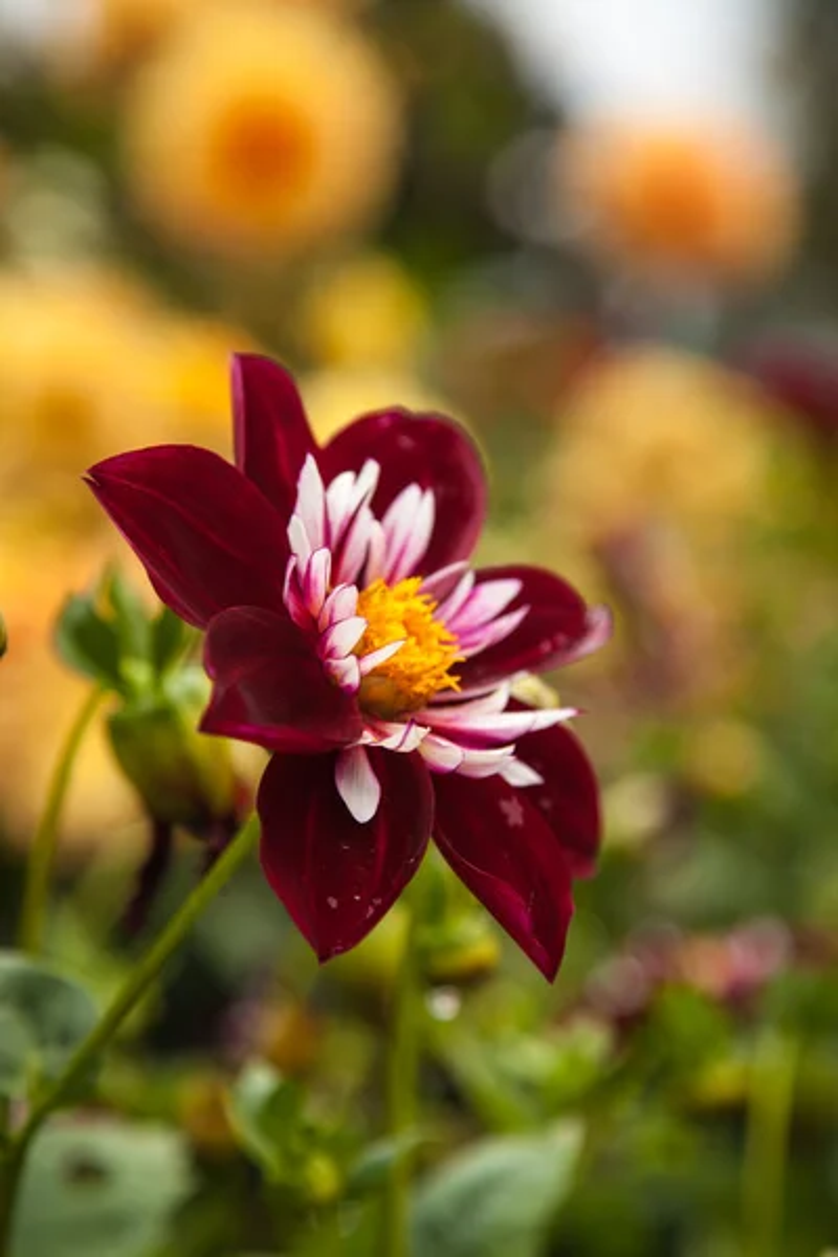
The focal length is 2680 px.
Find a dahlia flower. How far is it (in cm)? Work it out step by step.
Location: (373, 658)
Opposite edges: (235, 361), (554, 973)
Apparent size = √((554 − 235)² + (973 − 361)²) = 690 px
Actual size ≈ 9.6 cm
Depth = focal length × actual size / apparent size = 2680 × 9.6 / 690 = 37.3 cm
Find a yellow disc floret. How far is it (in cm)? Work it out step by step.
Location: (411, 656)
Opposite edges: (399, 581), (409, 711)
Apparent size = √((409 − 399)² + (711 − 581)²) = 130 px
Actual size ≈ 1.9 cm
Depth = focal length × actual size / apparent size = 2680 × 1.9 / 130 = 39.2 cm
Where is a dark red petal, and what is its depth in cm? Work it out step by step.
Location: (340, 847)
Opposite edges: (311, 943), (371, 751)
Apparent size = √((371 − 311)² + (943 − 751)²) = 201 px
Actual size ≈ 2.7 cm
Depth = focal length × actual size / apparent size = 2680 × 2.7 / 201 = 36.0 cm
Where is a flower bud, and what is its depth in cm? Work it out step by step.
Location: (174, 755)
Opposite edges: (149, 690), (204, 832)
Apparent size = √((204 − 149)² + (832 − 690)²) = 152 px
Actual size ≈ 2.3 cm
Depth = focal length × actual size / apparent size = 2680 × 2.3 / 152 = 40.6 cm
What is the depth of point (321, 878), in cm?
35.3
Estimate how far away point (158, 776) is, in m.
0.395
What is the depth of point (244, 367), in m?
0.388
